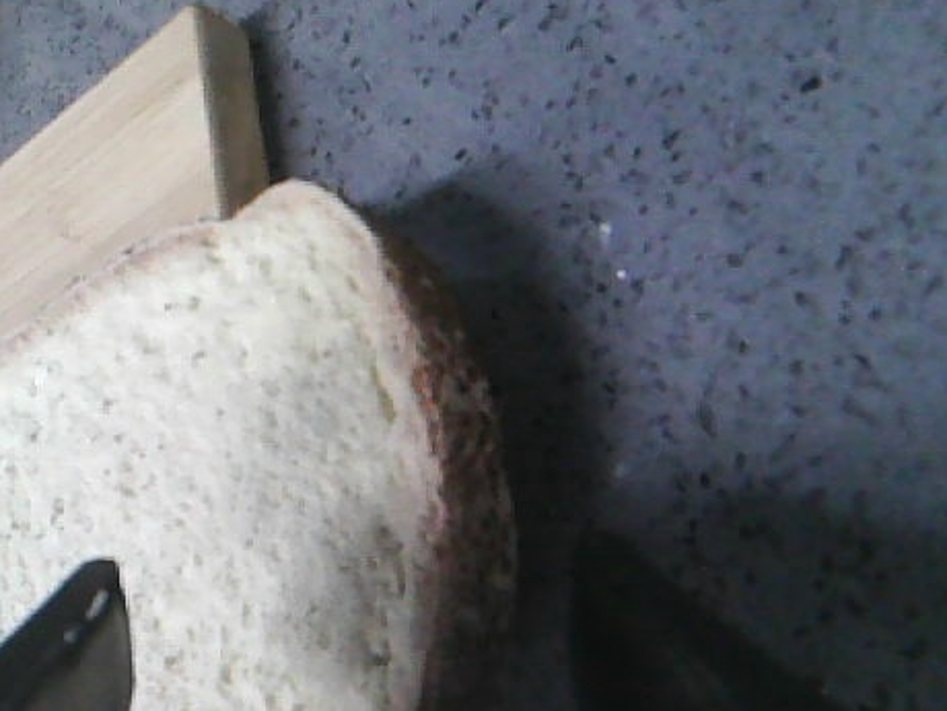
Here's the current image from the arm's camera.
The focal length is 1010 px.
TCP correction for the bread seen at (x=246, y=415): 1.8cm left; 0.6cm up
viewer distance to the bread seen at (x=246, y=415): 15.7cm
